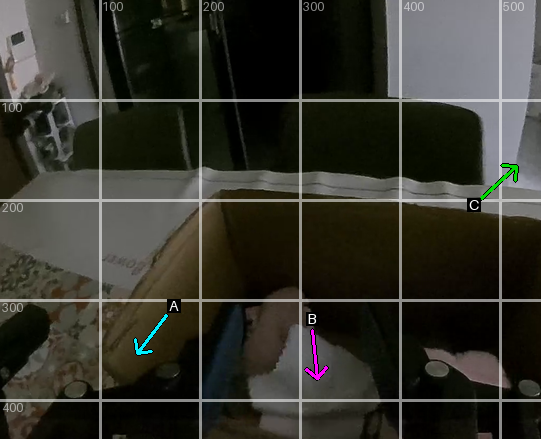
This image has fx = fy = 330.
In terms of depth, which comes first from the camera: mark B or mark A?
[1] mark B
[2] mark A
2

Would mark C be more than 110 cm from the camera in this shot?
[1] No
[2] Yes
2

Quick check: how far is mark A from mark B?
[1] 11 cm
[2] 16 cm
1

